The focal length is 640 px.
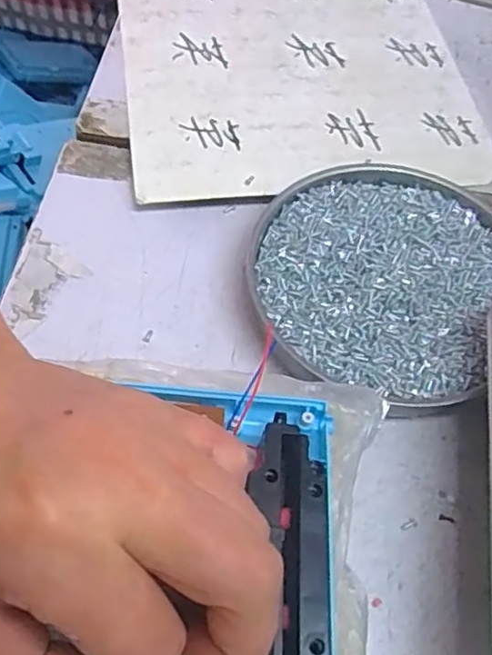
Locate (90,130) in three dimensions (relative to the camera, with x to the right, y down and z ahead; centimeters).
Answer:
(-9.2, -11.4, 37.0)

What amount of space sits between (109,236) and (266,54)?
0.565 ft

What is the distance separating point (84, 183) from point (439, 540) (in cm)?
25.8

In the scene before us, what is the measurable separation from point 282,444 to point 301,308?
0.098 meters

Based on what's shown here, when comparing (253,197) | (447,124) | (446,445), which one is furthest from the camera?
(447,124)

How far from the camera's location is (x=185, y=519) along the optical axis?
15.4 cm

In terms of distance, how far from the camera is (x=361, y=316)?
31.3 cm

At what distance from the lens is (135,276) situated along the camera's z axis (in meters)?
0.329

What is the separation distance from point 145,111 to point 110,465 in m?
0.277

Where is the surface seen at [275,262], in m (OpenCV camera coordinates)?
(0.013, -0.032, 0.323)

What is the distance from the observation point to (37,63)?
1.118 metres

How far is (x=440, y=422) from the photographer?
301 mm

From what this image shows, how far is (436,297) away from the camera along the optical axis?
31.9cm

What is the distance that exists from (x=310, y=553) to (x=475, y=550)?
9.9 centimetres

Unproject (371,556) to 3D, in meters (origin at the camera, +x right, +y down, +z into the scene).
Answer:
(0.051, 0.096, 0.267)

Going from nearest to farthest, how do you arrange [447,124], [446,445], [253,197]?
[446,445]
[253,197]
[447,124]

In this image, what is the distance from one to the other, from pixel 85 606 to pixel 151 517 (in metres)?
0.025

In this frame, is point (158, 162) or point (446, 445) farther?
point (158, 162)

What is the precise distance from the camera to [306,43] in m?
0.430

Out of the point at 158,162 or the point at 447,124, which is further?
the point at 447,124

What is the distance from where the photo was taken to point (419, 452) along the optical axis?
11.58 inches

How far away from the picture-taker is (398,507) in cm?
28.0
